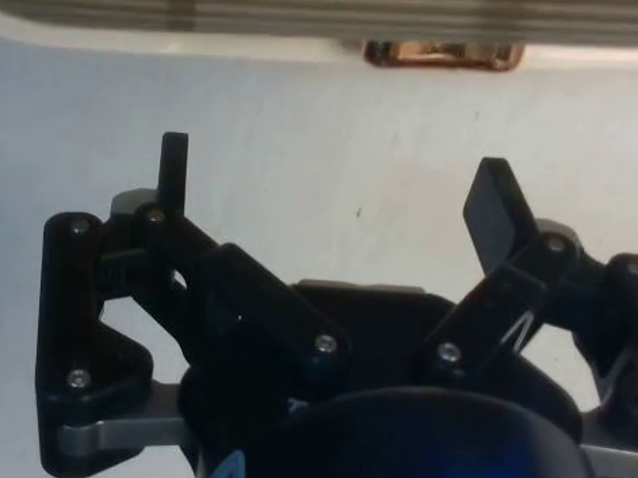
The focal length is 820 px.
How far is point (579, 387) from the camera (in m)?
0.48
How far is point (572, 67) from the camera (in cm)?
38.4
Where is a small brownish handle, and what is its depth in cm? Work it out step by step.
Location: (442, 53)
Endpoints: (363, 54), (520, 58)
Apparent size = sqrt((520 - 363)^2 + (58 - 54)^2) = 157 px
True size ≈ 7.1 cm
Distance from the camera = focal length * true size / apparent size = 820 * 7.1 / 157 = 37.1 cm
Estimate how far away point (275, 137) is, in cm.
40.1
